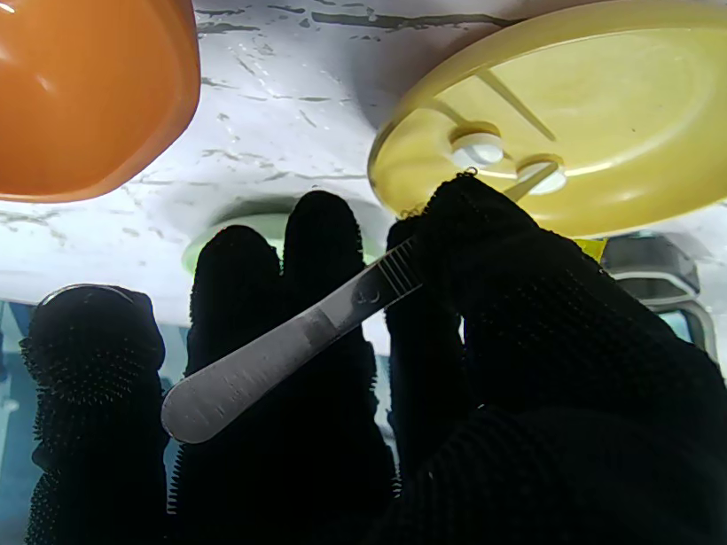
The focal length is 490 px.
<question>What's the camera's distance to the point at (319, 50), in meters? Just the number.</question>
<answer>0.116</answer>
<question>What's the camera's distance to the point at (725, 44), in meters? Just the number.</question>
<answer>0.100</answer>
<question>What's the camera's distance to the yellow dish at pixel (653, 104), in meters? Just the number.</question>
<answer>0.125</answer>
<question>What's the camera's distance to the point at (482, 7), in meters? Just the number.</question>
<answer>0.103</answer>
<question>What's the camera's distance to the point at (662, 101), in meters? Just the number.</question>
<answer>0.124</answer>
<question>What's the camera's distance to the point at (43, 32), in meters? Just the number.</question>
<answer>0.094</answer>
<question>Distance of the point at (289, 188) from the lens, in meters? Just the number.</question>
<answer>0.182</answer>
